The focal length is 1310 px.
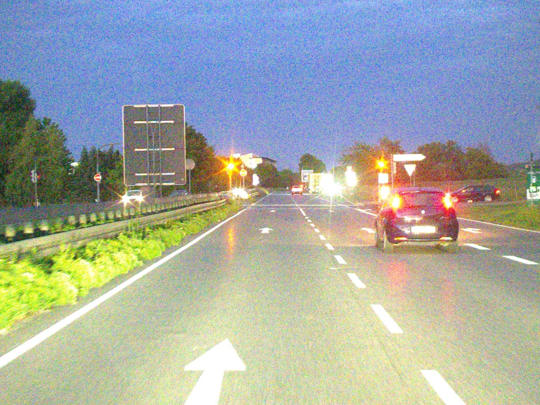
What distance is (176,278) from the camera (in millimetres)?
21549

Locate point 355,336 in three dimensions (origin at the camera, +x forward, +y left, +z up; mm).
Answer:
(13498, -882, -1373)

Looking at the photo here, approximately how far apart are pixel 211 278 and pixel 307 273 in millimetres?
2033

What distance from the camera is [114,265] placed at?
20.2 m

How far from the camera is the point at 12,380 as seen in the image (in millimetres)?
10428

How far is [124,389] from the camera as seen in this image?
9.94 m

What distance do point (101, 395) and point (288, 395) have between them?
1.38 metres

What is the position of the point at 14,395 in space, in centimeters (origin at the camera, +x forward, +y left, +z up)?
(975, 189, -142)

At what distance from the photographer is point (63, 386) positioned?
10240 mm

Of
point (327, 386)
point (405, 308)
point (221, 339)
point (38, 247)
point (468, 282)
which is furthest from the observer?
point (468, 282)

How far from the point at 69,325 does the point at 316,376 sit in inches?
181

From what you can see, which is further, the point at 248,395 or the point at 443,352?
the point at 443,352

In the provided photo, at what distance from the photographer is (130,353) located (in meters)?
12.2

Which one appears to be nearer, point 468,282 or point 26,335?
point 26,335

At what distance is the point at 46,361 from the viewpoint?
11530 mm

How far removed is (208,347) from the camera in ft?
41.2

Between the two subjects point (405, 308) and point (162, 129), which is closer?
point (405, 308)

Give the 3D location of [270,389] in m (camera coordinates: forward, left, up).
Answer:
(10.10, 0.00, -1.43)

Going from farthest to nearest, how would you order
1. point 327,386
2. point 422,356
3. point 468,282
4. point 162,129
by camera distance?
point 162,129 → point 468,282 → point 422,356 → point 327,386

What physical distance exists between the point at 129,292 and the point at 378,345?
6.76 metres

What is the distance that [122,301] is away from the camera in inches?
687

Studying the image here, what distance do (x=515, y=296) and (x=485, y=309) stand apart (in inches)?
82.5

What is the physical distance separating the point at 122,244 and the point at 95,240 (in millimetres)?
486
